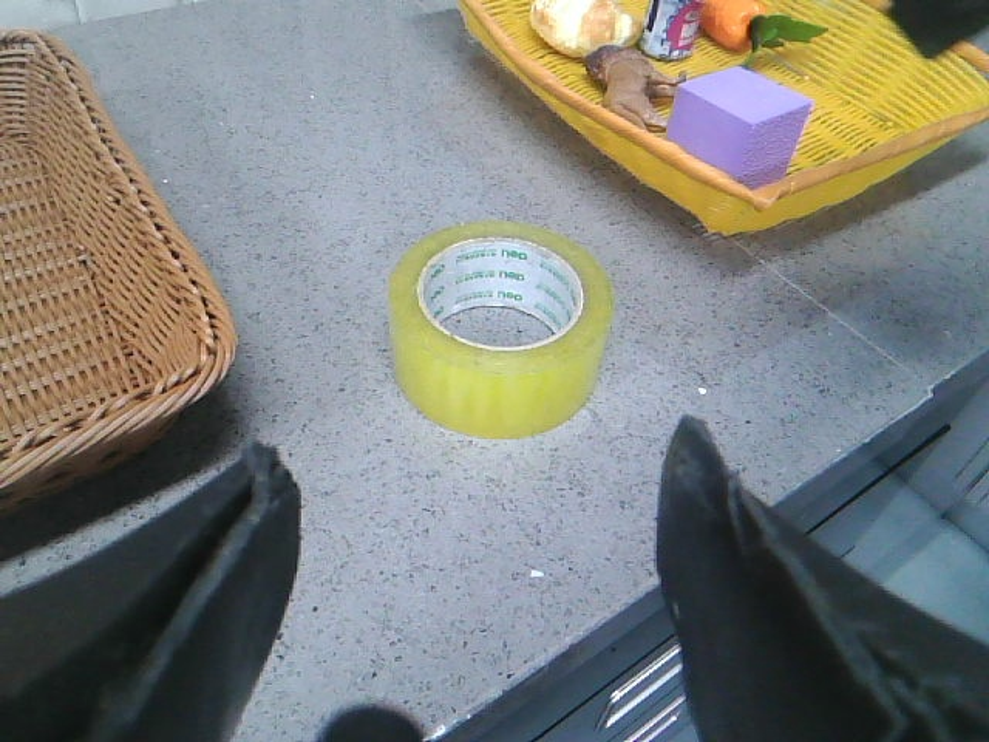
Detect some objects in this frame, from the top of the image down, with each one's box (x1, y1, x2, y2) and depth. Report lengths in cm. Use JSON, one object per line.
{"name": "yellow basket", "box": [459, 0, 989, 233], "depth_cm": 58.5}
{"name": "brown wicker basket", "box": [0, 31, 236, 510], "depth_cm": 38.4}
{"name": "brown animal figurine", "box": [584, 45, 686, 130], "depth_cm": 54.9}
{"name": "purple cube", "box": [668, 66, 813, 189], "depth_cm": 43.9}
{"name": "yellow tape roll", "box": [389, 221, 613, 437], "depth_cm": 34.6}

